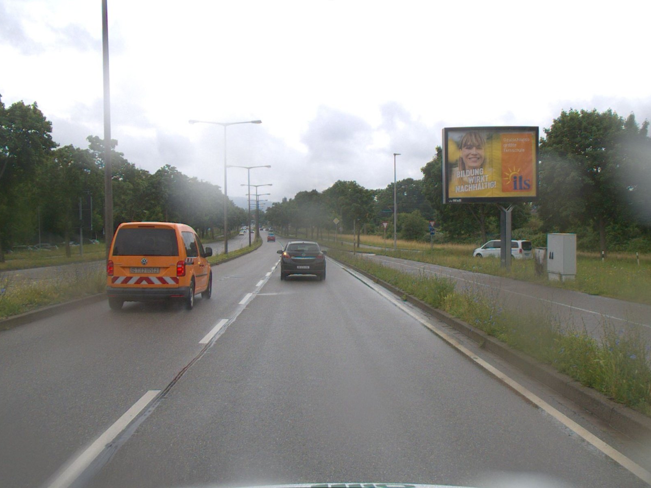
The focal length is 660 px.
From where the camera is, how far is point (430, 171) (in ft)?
202

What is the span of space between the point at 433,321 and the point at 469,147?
47.9 ft

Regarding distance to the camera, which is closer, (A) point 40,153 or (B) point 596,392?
(B) point 596,392

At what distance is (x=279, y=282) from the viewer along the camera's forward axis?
22167mm

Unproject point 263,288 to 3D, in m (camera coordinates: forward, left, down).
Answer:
(19.34, 1.82, 1.25)

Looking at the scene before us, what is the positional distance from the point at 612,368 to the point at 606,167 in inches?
1945

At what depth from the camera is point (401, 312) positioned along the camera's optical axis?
1414cm

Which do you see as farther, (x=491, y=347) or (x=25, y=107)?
(x=25, y=107)

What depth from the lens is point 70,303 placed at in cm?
1386

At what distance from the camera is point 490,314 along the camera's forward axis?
10.4m

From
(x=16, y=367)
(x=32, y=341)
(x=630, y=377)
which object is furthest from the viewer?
(x=32, y=341)

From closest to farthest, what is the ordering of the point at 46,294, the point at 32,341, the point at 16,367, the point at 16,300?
the point at 16,367 < the point at 32,341 < the point at 16,300 < the point at 46,294

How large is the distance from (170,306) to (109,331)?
2148mm

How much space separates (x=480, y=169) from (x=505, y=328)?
55.4 feet

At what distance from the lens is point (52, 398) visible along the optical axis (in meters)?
6.15

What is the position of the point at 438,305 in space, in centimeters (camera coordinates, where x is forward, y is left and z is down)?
(1384, -238, 123)

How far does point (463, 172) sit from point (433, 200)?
140 ft

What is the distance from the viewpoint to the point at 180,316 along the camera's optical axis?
41.5 feet

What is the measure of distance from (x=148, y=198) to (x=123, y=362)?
236ft

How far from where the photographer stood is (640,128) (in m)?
52.2

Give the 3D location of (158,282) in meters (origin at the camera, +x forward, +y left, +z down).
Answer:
(12.59, 3.21, 0.71)

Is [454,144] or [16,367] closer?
[16,367]

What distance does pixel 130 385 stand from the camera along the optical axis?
674cm
